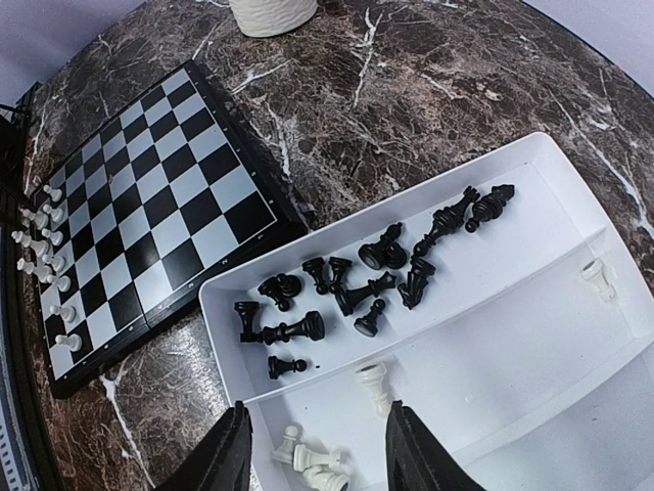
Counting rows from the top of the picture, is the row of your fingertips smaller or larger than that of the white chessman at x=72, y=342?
larger
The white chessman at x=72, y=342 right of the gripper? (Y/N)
N
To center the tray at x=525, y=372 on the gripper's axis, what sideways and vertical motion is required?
right: 0.130 meters, down: 0.064 meters
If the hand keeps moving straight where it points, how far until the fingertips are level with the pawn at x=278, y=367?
0.097 meters
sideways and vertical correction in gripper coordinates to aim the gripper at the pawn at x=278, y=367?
left: 0.026 meters, down: 0.075 meters
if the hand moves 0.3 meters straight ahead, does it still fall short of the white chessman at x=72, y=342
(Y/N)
N
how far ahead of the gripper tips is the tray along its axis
0.070 meters
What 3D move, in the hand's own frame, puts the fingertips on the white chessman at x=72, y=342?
left: 0.215 meters, down: 0.094 meters, forward: 0.123 meters
